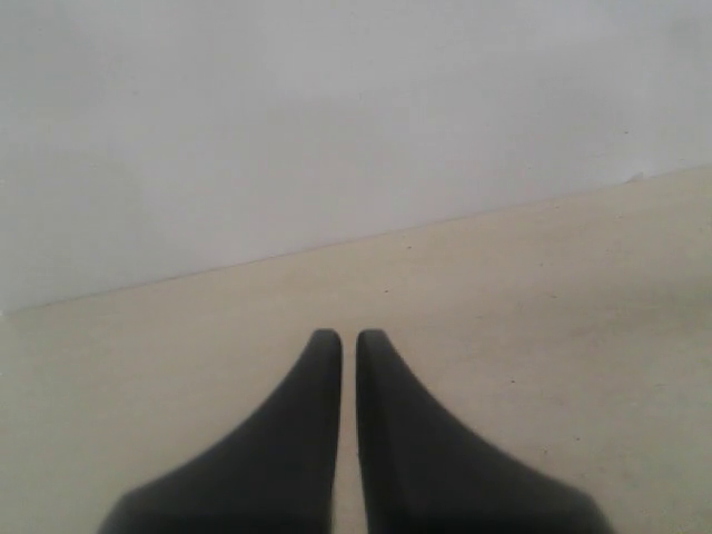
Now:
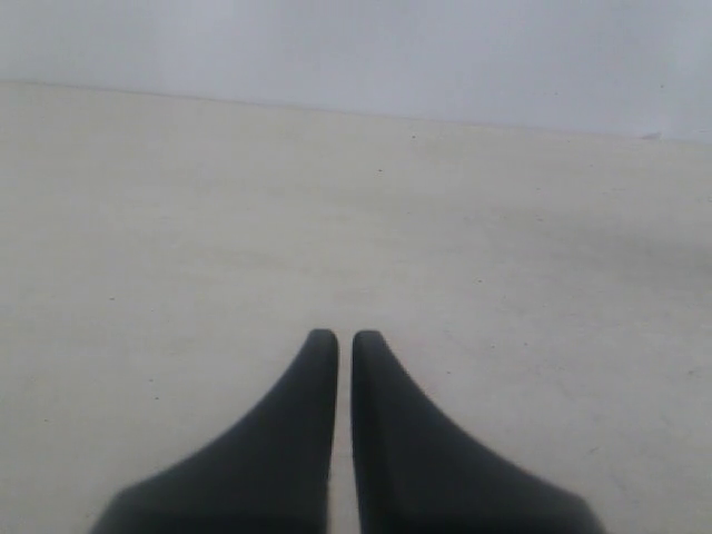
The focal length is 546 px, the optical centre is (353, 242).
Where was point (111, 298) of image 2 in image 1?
hidden
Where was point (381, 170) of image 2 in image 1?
[389, 296]
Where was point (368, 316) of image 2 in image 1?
hidden
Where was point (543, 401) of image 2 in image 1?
[613, 508]
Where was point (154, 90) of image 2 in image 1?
[165, 279]
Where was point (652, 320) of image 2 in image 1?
[699, 382]
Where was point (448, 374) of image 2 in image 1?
hidden
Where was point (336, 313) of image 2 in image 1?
hidden
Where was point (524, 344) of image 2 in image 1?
[577, 447]
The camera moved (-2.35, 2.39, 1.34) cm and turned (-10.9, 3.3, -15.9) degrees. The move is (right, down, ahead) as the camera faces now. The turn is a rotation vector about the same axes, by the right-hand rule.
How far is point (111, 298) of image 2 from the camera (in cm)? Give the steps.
In image 1: hidden, so can't triangulate
Estimated depth ≈ 36.0 cm
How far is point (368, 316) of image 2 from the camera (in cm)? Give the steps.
In image 1: hidden, so can't triangulate
Estimated depth ≈ 36.8 cm
